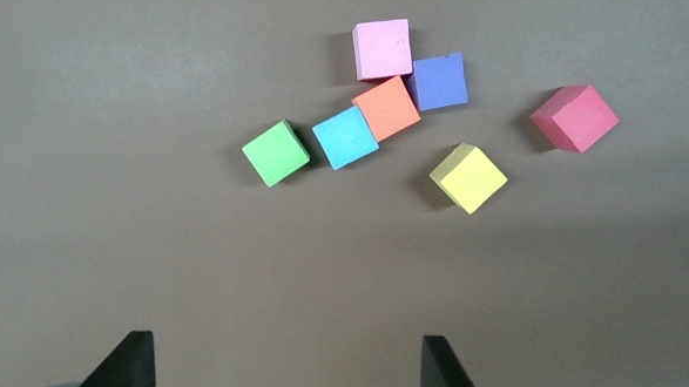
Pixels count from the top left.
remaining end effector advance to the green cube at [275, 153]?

39.7 cm

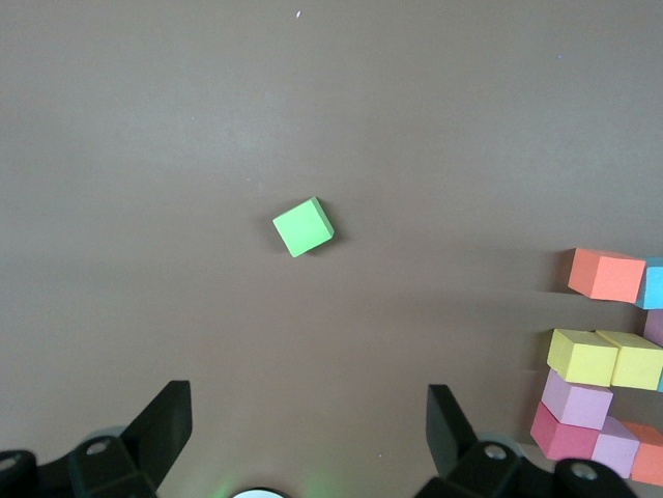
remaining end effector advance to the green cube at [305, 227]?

38.4 cm

